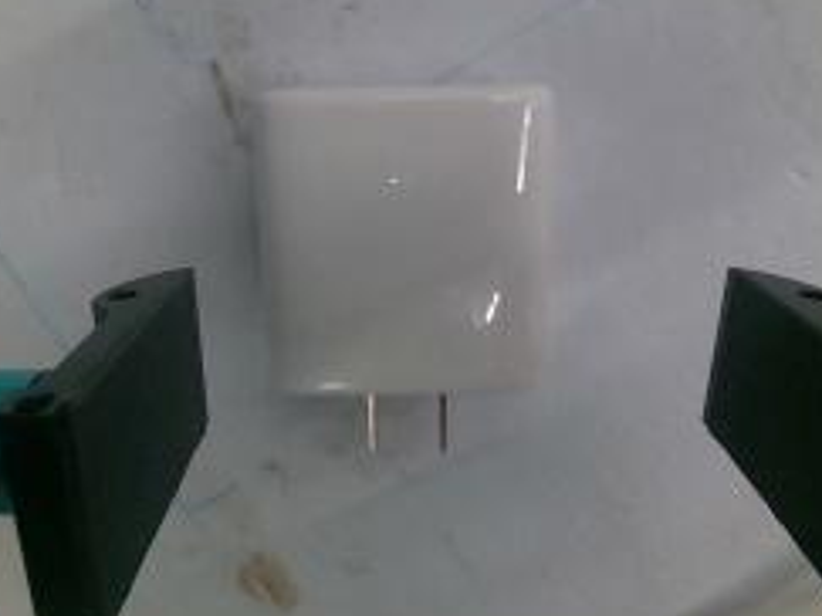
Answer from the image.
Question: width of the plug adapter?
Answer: Around 4.3 cm, I'd say.

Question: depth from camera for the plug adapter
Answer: Roughly 10.9 cm from the viewpoint.

